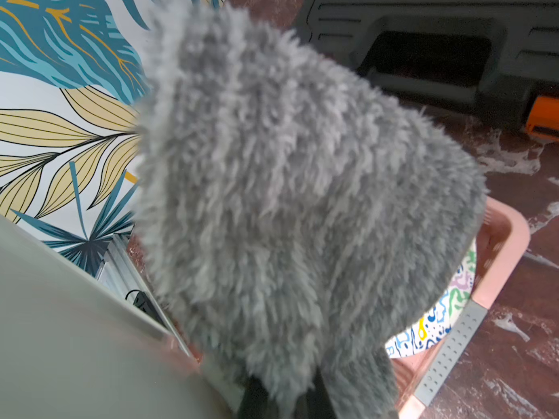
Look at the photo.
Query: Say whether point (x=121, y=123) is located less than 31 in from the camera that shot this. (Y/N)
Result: Y
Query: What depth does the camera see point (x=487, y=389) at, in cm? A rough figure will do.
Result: 25 cm
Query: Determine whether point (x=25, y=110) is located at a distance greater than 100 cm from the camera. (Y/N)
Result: N
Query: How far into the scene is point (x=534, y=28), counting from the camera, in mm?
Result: 198 mm
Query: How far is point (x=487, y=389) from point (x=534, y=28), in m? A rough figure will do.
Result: 0.28 m
